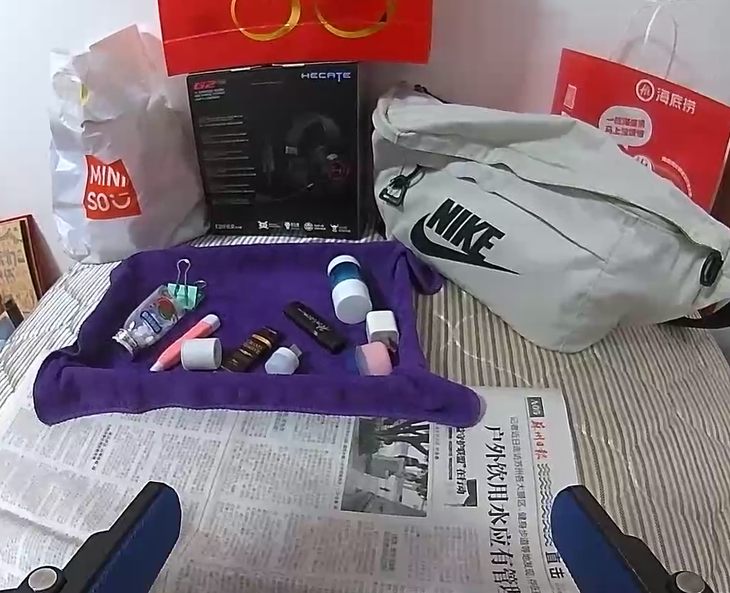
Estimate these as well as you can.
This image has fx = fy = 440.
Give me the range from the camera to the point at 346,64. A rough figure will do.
0.44 m
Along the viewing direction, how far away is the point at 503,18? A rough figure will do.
0.46 m
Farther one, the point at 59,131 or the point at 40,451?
the point at 59,131
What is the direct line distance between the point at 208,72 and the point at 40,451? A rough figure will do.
0.45 m
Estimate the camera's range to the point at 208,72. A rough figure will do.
0.45 m
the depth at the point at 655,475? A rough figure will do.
0.28 m
